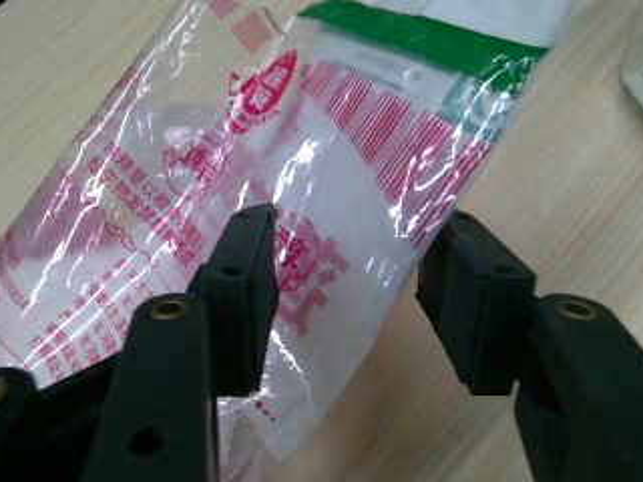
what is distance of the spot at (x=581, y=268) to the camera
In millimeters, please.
129 mm

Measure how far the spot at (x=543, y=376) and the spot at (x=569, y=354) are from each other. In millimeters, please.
8 mm

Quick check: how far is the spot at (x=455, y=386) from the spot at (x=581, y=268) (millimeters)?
52 mm

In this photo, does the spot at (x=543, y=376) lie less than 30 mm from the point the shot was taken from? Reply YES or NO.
NO

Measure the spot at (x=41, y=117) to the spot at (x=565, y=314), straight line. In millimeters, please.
289 mm

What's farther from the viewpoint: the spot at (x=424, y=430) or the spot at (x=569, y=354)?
the spot at (x=424, y=430)

